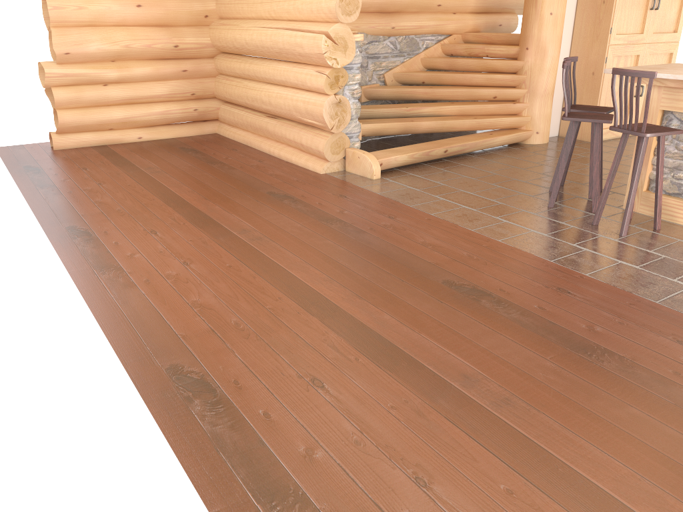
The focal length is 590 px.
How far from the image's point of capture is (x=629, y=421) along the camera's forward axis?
270cm

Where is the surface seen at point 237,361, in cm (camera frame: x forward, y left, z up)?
(316, 55, -56)

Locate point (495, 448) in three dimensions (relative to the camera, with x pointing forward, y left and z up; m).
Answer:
(2.53, -0.66, -0.82)

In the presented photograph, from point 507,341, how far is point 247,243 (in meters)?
2.29

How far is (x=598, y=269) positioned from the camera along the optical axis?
169 inches

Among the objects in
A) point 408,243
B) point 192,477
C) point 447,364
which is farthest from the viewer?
point 408,243

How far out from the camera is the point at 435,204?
5.75 metres

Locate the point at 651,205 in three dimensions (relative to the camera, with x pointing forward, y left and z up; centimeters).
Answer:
(539, -283, 46)

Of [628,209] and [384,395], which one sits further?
[628,209]

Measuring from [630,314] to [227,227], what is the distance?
3.20 m

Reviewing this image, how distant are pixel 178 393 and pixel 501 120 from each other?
647cm

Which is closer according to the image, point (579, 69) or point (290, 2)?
point (290, 2)

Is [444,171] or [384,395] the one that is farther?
[444,171]

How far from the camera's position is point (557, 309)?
371cm

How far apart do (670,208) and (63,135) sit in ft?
24.2

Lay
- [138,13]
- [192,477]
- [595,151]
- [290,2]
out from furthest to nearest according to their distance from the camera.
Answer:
[138,13], [290,2], [595,151], [192,477]

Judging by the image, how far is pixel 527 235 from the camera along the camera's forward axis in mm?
4960

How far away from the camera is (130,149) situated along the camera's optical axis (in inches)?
317

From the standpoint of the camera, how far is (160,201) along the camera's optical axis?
5.86m

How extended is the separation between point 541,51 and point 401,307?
5.76 meters

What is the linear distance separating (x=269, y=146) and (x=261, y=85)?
0.83 meters

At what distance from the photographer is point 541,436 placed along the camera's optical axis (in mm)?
2600

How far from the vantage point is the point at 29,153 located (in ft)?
25.7
